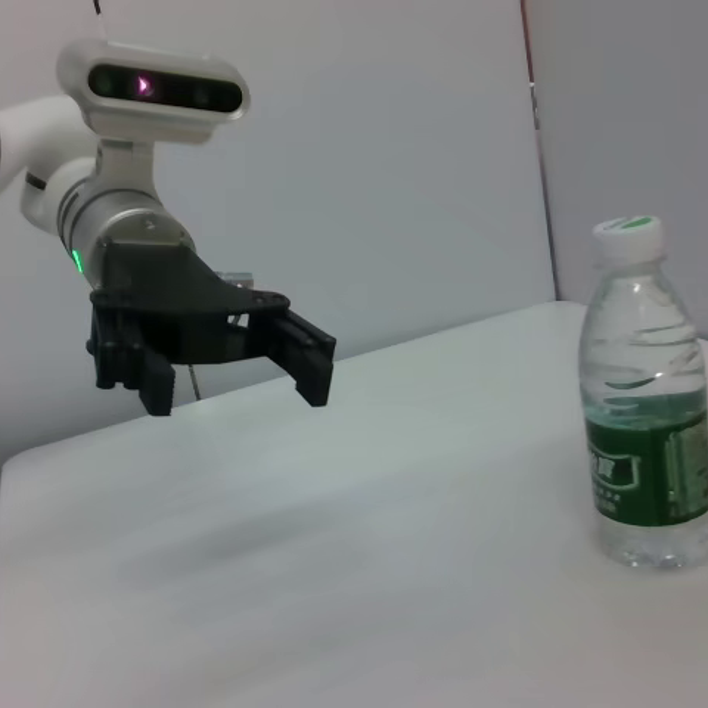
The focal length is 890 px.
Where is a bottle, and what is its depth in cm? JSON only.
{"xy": [642, 379], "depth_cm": 42.8}
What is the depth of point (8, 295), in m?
0.829
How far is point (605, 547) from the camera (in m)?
0.485
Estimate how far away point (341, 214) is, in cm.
89.9
